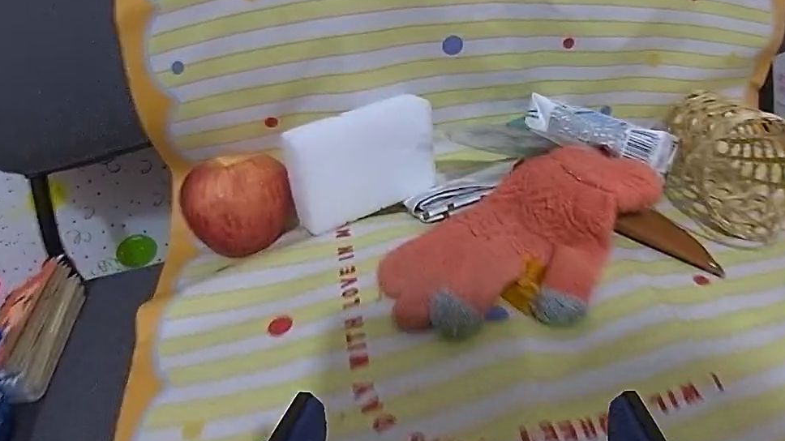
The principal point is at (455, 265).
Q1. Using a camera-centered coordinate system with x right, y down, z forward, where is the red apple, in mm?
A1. -144, -45, 293

